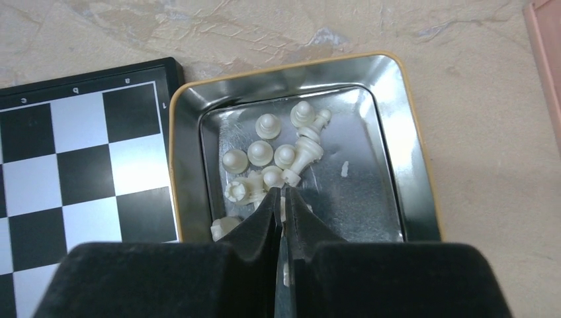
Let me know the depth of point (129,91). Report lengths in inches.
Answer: 6.8 in.
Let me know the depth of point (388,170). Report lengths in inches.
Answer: 7.0 in.
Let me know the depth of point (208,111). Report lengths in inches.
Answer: 7.1 in.
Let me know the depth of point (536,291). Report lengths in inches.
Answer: 6.9 in.
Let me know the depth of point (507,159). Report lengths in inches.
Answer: 7.2 in.
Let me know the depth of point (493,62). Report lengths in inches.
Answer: 7.5 in.
